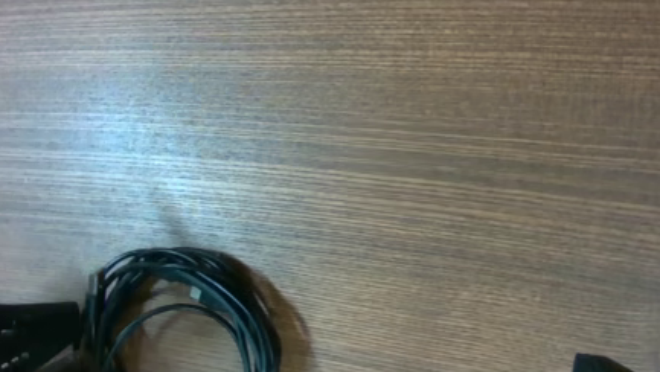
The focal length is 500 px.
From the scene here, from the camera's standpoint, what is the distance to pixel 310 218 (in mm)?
269

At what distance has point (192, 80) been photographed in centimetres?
29.7

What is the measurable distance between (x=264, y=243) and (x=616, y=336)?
18.1 centimetres

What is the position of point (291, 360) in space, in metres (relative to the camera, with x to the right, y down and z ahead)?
(-0.020, 0.093, 0.263)

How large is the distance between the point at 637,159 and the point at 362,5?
0.528ft

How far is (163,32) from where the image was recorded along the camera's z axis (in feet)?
1.005

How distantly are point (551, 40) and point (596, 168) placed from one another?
68 millimetres

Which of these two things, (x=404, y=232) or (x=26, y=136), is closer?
(x=404, y=232)

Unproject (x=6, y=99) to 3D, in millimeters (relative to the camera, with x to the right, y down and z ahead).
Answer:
(-215, -57, 334)

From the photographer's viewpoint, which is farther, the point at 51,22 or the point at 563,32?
the point at 51,22

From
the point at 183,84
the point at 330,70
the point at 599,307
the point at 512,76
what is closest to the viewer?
the point at 599,307

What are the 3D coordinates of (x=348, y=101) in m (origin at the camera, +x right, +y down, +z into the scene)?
(0.010, -0.046, 0.270)

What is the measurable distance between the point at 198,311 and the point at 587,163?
0.219m

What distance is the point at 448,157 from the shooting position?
9.95 inches

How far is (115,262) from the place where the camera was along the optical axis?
290 mm

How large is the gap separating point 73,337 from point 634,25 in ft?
1.096

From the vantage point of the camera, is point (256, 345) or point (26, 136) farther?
point (26, 136)

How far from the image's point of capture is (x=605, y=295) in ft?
0.742

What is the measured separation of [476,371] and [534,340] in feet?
0.104

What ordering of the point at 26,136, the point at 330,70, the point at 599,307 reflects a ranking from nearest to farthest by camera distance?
the point at 599,307 < the point at 330,70 < the point at 26,136

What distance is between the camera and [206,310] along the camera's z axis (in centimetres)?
27.6

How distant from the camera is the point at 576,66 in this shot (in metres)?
0.241

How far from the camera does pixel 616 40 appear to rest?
237mm
